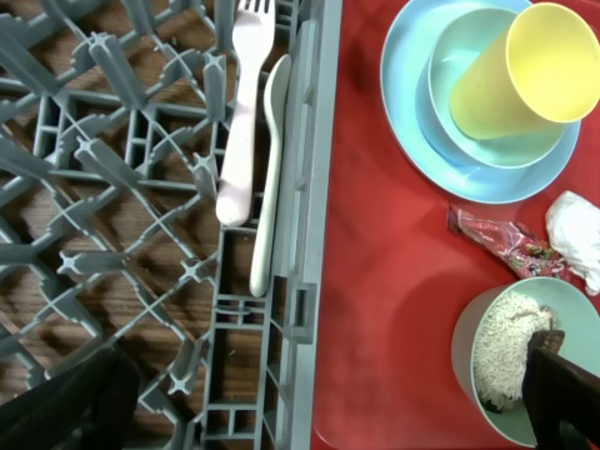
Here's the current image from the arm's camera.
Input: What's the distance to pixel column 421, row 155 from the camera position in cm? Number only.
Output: 30.8
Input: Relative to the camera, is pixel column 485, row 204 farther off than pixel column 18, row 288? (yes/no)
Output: Yes
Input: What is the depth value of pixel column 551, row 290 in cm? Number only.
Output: 29.4
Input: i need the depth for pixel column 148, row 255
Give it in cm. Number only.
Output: 28.2
